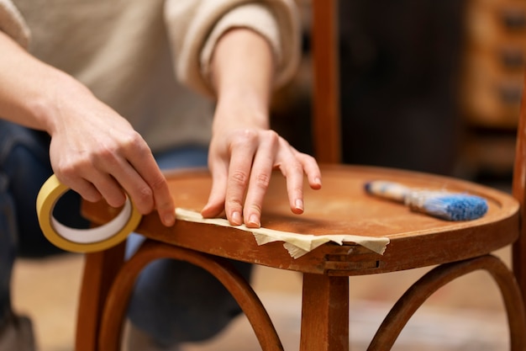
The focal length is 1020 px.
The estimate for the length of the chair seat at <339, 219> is sixteen inches.
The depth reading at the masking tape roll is forty-one inches.
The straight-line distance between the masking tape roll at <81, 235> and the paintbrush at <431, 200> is fourteen inches.
